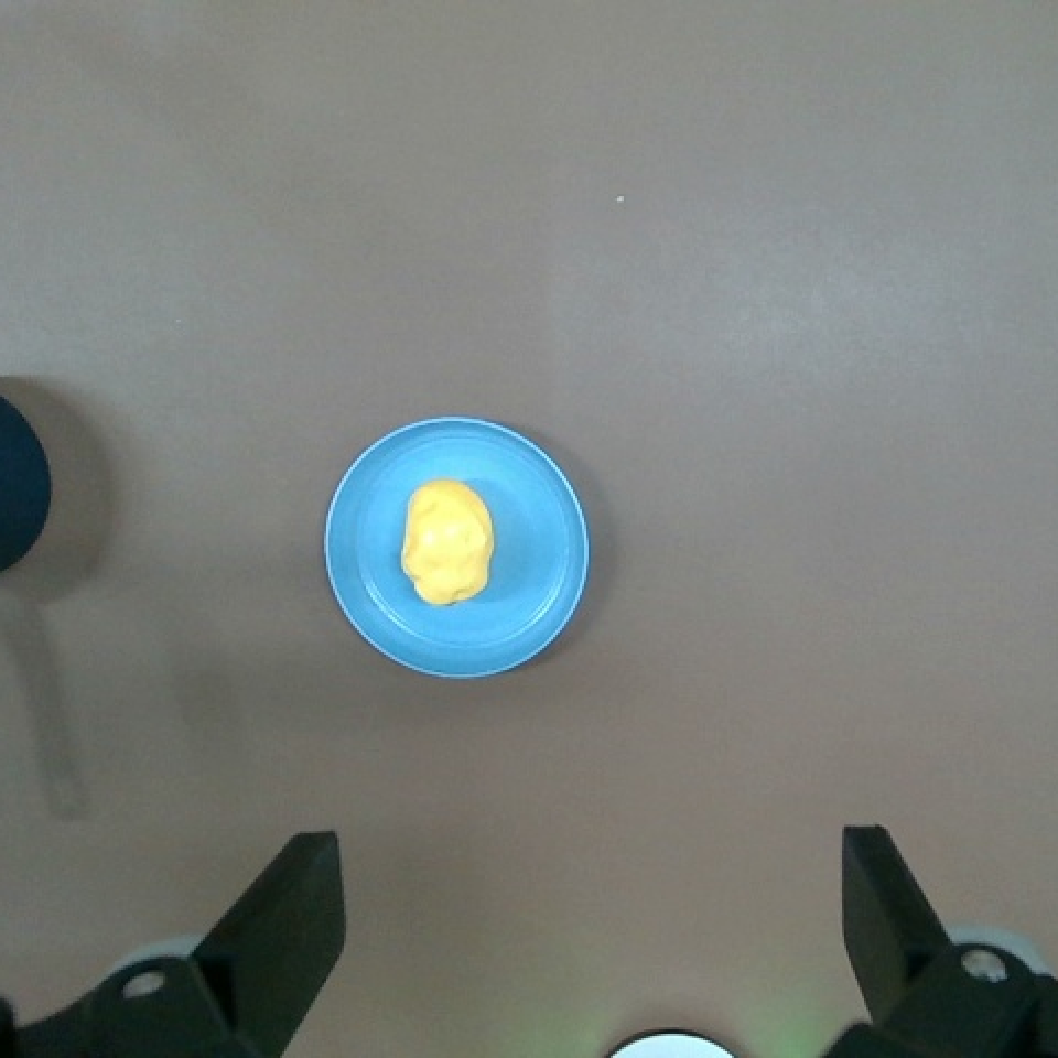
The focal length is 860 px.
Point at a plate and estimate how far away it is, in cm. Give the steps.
Position in the image: (490, 633)
Opposite edges: (325, 547), (587, 547)
Apparent size = 587 − 325 = 262 px
Physical size ≈ 19.8 cm
Distance = focal length × physical size / apparent size = 860 × 19.8 / 262 = 65.0 cm
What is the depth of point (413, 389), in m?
0.65
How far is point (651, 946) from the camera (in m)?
0.72
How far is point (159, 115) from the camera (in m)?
0.62
